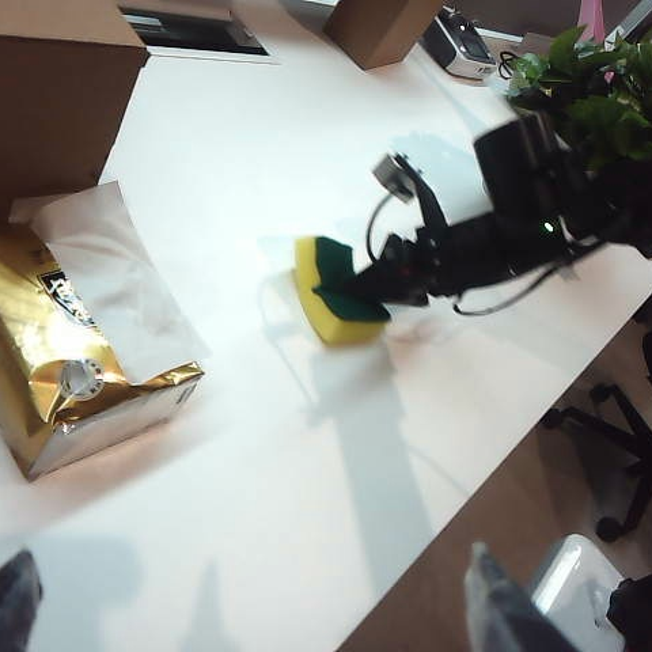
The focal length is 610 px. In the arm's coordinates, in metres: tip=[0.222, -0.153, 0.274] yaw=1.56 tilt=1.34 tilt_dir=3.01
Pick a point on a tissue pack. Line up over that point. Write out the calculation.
Tissue pack: at (38, 359)
Spot straight below the gripper: below the image
Offset right in the image ≈ -0.055 m
Offset up in the image ≈ 0.174 m
Image right, in the arm's axes = (cos(yaw), sin(yaw)) = (cos(1.56), sin(1.56)) = (0.011, 1.000)
Image up, in the arm's axes = (-sin(yaw), cos(yaw)) = (-1.000, 0.011)
Move = offset right × image right + offset up × image up = -0.055 × (0.011, 1.000) + 0.174 × (-1.000, 0.011) = (-0.175, -0.053) m
New position = tip + move = (0.222, -0.153) + (-0.175, -0.053) = (0.047, -0.206) m
Length of the move = √((-0.175)² + (-0.053)²) = 0.183 m
Lined up to begin with (within 0.02 m)? 0.183 ≥ 0.02, so no
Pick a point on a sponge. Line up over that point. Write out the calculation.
Sponge: at (344, 319)
Spot straight below the gripper: below the image
Offset right in the image ≈ 0.152 m
Offset up in the image ≈ 0.344 m
Image right, in the arm's axes = (cos(yaw), sin(yaw)) = (cos(1.56), sin(1.56)) = (0.011, 1.000)
Image up, in the arm's axes = (-sin(yaw), cos(yaw)) = (-1.000, 0.011)
Move = offset right × image right + offset up × image up = 0.152 × (0.011, 1.000) + 0.344 × (-1.000, 0.011) = (-0.342, 0.156) m
New position = tip + move = (0.222, -0.153) + (-0.342, 0.156) = (-0.120, 0.003) m
Length of the move = √((-0.342)² + 0.156²) = 0.376 m
Lined up to begin with (within 0.02 m)? 0.376 ≥ 0.02, so no
